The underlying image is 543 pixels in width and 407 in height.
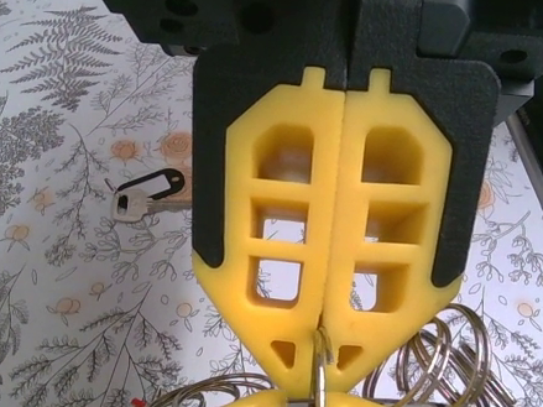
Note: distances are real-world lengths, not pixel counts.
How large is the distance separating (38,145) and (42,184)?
0.042 metres

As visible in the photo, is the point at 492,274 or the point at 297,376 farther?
the point at 492,274

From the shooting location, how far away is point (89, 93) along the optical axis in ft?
1.337

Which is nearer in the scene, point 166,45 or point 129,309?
point 166,45

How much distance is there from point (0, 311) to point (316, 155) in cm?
26.5

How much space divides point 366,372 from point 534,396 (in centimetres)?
20.8

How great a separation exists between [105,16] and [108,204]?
0.796ft

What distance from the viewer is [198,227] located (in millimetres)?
88

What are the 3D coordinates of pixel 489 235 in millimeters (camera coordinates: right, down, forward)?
(145, 21, 313)

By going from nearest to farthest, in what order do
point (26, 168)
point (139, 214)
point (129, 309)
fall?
point (129, 309) → point (139, 214) → point (26, 168)

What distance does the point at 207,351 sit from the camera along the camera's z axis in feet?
0.862

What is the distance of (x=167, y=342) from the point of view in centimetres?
26.7

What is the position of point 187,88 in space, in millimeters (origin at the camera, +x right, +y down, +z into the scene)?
(-70, -95, 412)

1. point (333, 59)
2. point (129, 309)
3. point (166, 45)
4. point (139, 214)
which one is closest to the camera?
point (333, 59)

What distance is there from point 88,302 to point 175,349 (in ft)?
0.201

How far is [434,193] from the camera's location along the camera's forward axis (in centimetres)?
8.4

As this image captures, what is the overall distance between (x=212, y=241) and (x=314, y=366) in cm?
3.1

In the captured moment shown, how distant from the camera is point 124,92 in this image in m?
0.409

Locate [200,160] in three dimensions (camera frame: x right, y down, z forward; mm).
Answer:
(-12, -7, 86)

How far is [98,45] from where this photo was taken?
453 mm

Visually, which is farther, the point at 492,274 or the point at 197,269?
the point at 492,274

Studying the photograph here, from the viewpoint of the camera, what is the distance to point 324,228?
0.282 ft

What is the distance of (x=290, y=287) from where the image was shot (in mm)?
289
